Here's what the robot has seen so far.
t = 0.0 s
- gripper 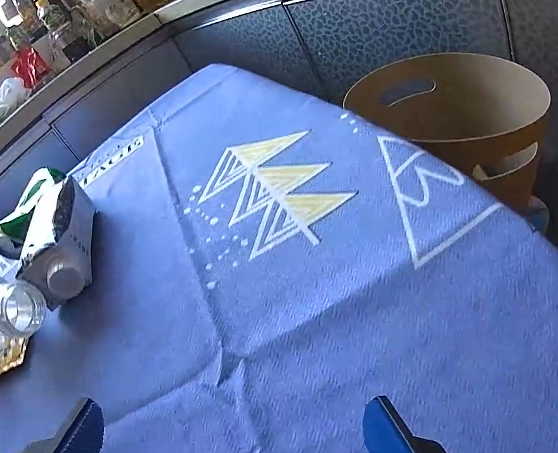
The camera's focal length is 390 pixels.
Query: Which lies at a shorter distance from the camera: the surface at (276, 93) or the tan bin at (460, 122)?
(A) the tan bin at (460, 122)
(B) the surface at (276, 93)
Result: B
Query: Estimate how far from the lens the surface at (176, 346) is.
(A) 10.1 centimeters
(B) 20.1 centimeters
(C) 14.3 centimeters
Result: B
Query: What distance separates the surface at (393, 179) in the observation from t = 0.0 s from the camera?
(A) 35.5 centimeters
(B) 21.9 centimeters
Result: B
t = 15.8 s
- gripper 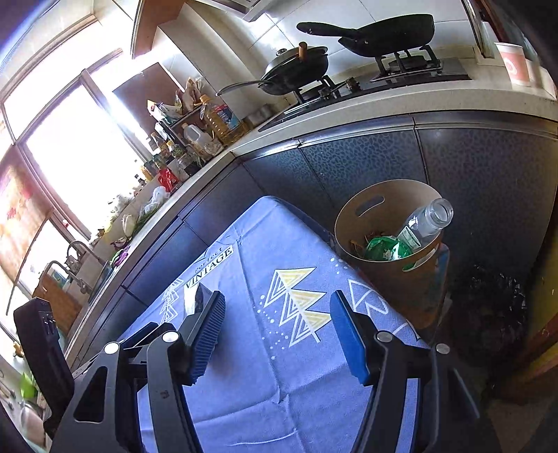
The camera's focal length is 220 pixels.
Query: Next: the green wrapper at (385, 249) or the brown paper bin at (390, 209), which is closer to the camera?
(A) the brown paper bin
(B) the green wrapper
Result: B
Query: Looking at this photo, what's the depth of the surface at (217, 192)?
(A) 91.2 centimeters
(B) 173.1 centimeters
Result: A
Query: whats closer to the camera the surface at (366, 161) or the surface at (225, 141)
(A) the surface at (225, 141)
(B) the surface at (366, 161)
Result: B
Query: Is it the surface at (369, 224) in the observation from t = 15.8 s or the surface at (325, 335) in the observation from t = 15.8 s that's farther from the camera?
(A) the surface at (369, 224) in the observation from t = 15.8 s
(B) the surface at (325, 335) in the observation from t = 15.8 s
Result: A
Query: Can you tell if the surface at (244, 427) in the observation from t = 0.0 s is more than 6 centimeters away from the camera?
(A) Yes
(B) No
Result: A
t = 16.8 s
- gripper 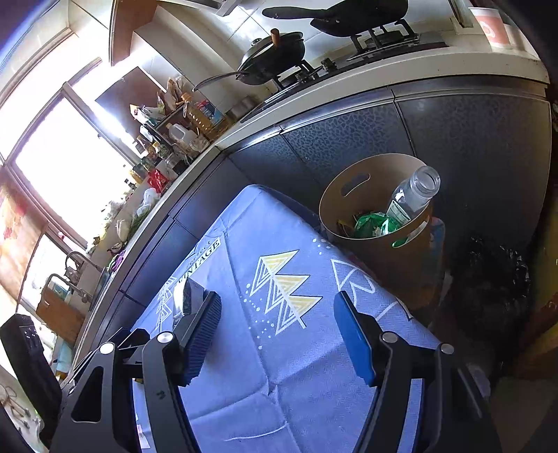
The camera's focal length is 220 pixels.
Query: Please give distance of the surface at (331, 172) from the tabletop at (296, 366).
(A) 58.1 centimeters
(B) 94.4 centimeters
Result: A
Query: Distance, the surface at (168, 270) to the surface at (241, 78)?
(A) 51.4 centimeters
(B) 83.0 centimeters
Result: B
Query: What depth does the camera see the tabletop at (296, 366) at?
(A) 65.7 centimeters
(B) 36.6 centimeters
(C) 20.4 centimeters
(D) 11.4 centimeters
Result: C
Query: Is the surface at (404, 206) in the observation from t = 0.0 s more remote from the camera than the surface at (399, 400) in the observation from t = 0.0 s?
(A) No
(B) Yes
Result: B
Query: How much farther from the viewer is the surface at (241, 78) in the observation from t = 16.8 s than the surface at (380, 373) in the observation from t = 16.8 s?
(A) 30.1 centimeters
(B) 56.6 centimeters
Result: B
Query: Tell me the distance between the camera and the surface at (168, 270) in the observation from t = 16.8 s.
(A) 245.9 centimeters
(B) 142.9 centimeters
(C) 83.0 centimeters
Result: C
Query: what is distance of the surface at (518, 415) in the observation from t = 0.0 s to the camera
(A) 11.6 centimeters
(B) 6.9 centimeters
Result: A
